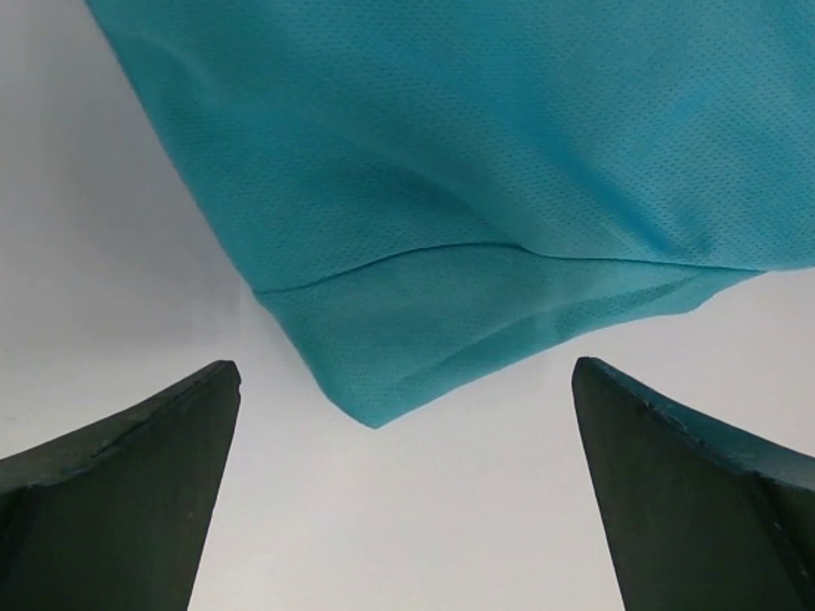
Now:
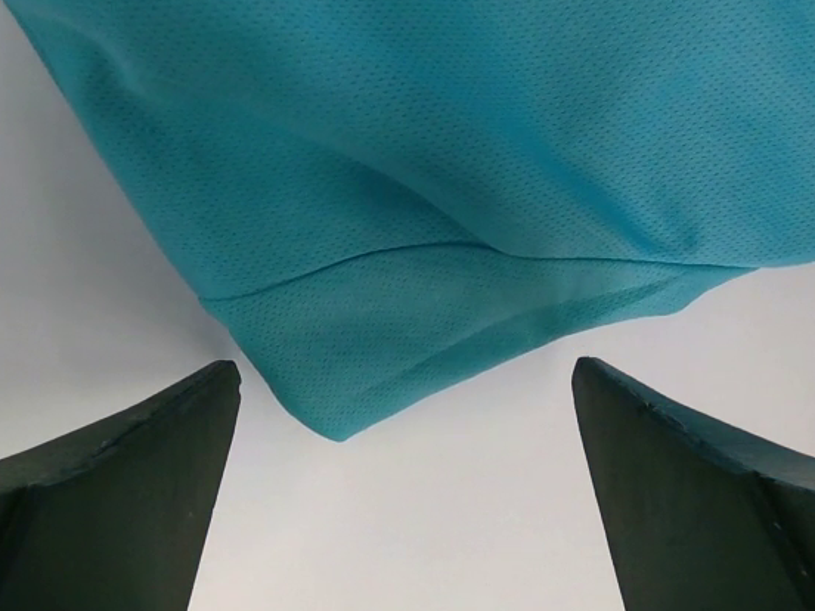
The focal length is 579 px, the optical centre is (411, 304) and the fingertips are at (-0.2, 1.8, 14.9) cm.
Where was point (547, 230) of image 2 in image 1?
[573, 232]
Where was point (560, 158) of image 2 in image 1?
[587, 167]
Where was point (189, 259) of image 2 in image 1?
[247, 254]
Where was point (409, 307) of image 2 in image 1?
[444, 302]
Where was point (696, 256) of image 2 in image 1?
[708, 258]
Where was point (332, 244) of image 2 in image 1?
[379, 242]
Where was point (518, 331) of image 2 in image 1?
[542, 327]
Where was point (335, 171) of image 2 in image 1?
[384, 176]
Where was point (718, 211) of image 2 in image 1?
[729, 217]
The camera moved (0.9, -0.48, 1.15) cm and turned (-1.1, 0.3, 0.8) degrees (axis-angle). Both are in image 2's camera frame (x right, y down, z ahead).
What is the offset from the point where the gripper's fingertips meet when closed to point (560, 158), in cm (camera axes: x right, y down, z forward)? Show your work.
In image 1: (587, 167)
Lens distortion: small
With the camera's turn undone = (587, 167) rotated by (1.1, -0.3, -0.8) degrees = (583, 153)
Disparity in x = 583 - 560 = 23 px
Pixels from centre = 583 - 411 = 172 px
Depth = (focal length · move right - pixels from centre · move ahead) / disparity = (579 · 0.9 - 172 · 1.15) / 23 = (521.1 - 197.8) / 23 = 323.3 / 23 = 14.1 cm
Right of the camera = (x - centre x) · depth / focal length = (560 - 411) · 14.1 / 579 = 3.6 cm
Down from the camera = (y - centre y) · depth / focal length = (158 - 304) · 14.1 / 579 = -3.6 cm
Offset = (right, down, depth) - fingertips = (3.6, -3.6, 14.1) - (-0.2, 1.8, 14.9) = (3.8, -5.4, -0.8) cm
Between the fingers? no
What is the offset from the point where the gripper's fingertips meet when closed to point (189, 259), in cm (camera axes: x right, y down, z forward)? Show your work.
In image 1: (247, 254)
Lens distortion: small
With the camera's turn undone = (247, 254) rotated by (1.1, -0.3, -0.8) degrees = (243, 245)
Disparity in x = 243 - 189 = 54 px
Pixels from centre = 243 - 411 = -168 px
Depth = (focal length · move right - pixels from centre · move ahead) / disparity = (579 · 0.9 - (-168) · 1.15) / 54 = (521.1 - (-193.2)) / 54 = 714.3 / 54 = 13.2 cm
Right of the camera = (x - centre x) · depth / focal length = (189 - 411) · 13.2 / 579 = -5.1 cm
Down from the camera = (y - centre y) · depth / focal length = (259 - 304) · 13.2 / 579 = -1.0 cm
Offset = (right, down, depth) - fingertips = (-5.1, -1.0, 13.2) - (-0.2, 1.8, 14.9) = (-4.9, -2.8, -1.7) cm
Between the fingers? no
